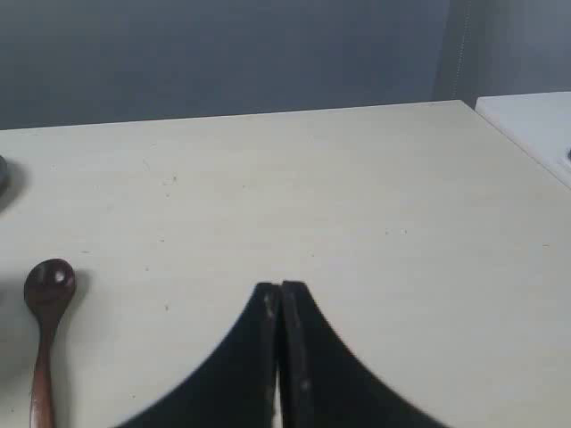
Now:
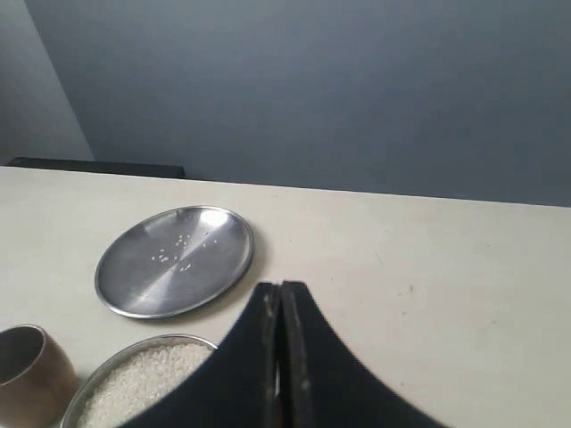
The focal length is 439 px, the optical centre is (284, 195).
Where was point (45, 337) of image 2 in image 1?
out of view
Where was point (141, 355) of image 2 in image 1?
out of view
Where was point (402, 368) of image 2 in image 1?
[165, 230]
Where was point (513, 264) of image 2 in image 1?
[260, 149]
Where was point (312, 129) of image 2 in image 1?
[80, 84]
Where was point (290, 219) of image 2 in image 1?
[52, 150]
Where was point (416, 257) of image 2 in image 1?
[180, 157]
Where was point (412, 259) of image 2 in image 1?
[177, 159]
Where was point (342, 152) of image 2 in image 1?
[117, 106]
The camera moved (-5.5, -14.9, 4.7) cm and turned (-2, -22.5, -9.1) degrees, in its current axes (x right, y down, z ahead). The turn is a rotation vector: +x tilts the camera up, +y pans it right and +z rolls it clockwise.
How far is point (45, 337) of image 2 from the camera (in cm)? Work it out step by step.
Same point in image 1: out of view, so can't triangulate
Depth by eye ≈ 39.9 cm
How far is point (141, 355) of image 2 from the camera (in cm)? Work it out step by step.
Same point in image 1: out of view, so can't triangulate
Depth by eye ≈ 39.4 cm
